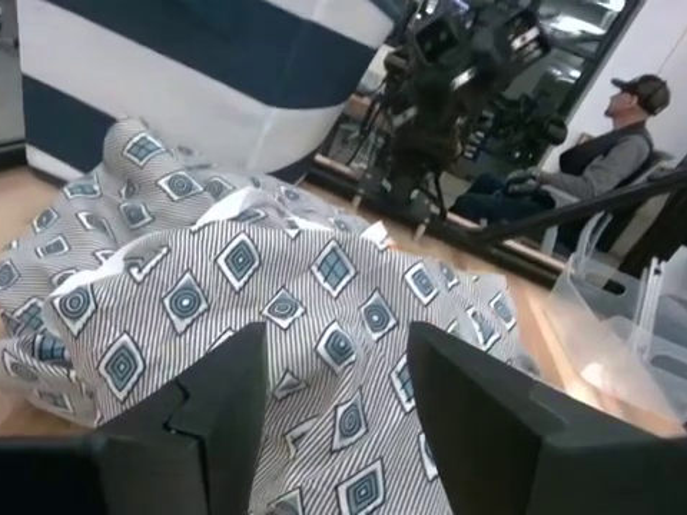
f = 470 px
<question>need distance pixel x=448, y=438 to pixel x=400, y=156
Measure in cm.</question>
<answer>That's roughly 65.3 cm.</answer>
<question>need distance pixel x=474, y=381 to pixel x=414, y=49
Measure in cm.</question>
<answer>That's roughly 53.0 cm.</answer>
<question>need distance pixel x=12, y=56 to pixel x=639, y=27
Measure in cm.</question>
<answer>That's roughly 534.6 cm.</answer>
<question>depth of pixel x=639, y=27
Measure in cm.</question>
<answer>Around 408.3 cm.</answer>
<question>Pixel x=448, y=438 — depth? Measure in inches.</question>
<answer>Close to 3.4 in.</answer>
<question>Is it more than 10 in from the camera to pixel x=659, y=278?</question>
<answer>Yes</answer>
